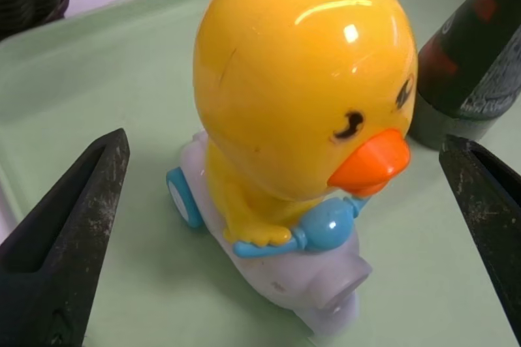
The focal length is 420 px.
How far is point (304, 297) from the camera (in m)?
0.132
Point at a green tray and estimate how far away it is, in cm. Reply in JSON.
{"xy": [86, 77], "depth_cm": 21.4}
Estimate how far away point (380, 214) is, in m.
0.188
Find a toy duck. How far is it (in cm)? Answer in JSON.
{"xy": [304, 57], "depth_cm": 7.9}
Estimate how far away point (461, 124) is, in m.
0.187
